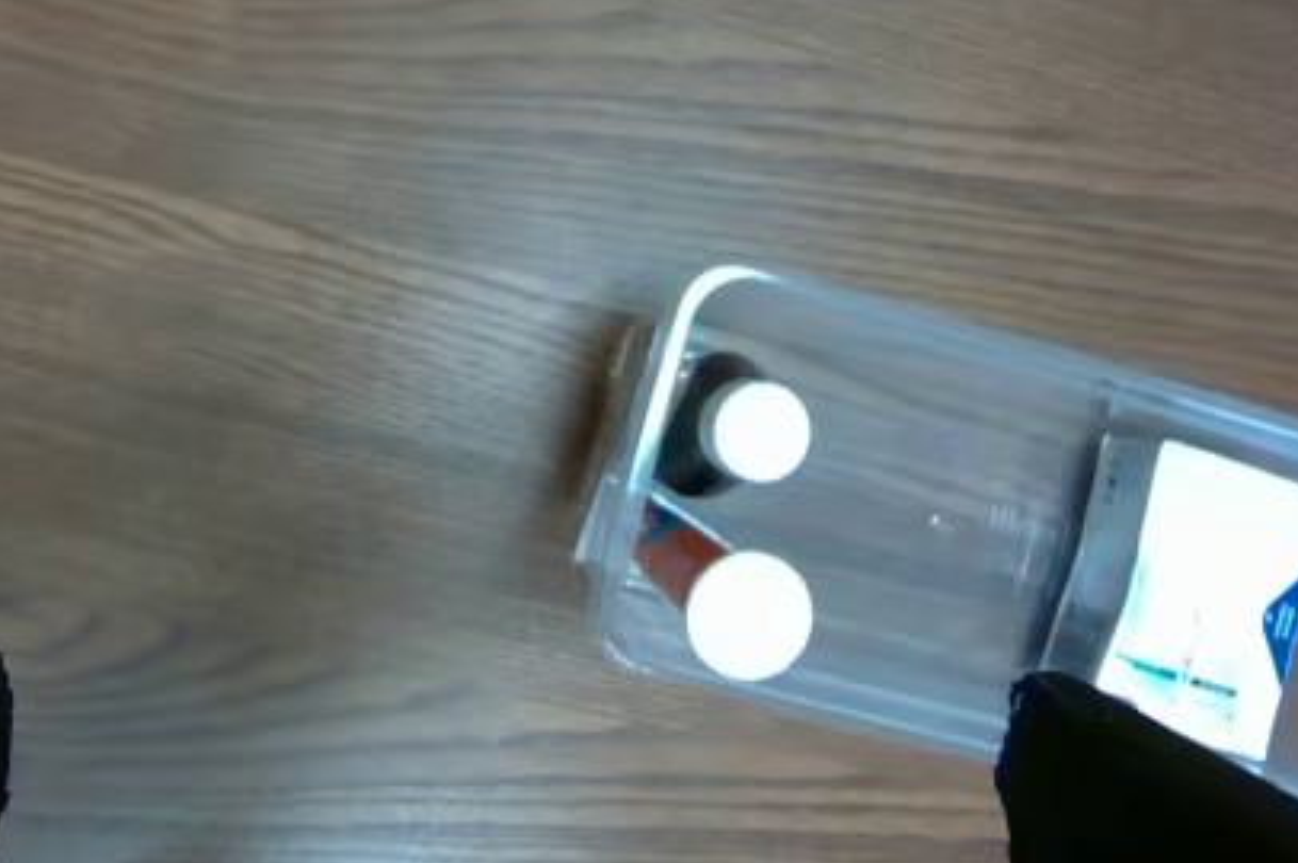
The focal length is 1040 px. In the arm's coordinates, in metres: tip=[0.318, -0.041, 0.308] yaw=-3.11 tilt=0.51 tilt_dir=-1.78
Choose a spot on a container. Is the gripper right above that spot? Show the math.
Container: pixel (922, 516)
Where the gripper would land: (392, 458)
Gap right in the image ≈ 0.220 m
Gap up in the image ≈ -0.024 m
Image right, in the arm's axes = (cos(yaw), sin(yaw)) = (cos(-3.11), sin(-3.11)) = (-1.000, -0.032)
Image up, in the arm's axes = (-sin(yaw), cos(yaw)) = (0.032, -1.000)
Move = gap right × image right + gap up × image up = 0.220 × (-1.000, -0.032) + (-0.024) × (0.032, -1.000) = (-0.221, 0.017) m
Goal = tip + move = (0.318, -0.041) + (-0.221, 0.017) = (0.097, -0.024) m
Distance to move = √((-0.221)² + 0.017²) = 0.222 m
Lined up (within 0.02 m)? 0.222 ≥ 0.02, so no
